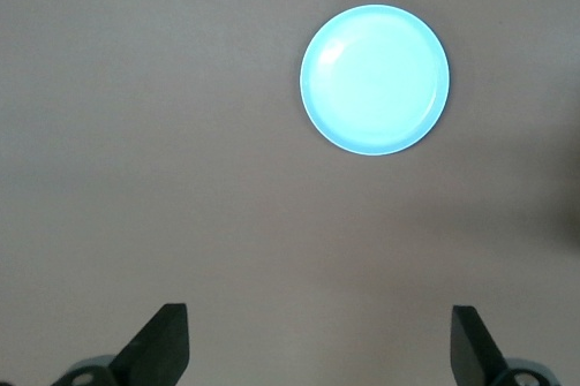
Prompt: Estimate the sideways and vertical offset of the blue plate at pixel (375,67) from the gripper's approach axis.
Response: right by 1.8 inches, up by 5.7 inches

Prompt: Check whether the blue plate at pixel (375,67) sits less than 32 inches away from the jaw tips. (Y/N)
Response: Y

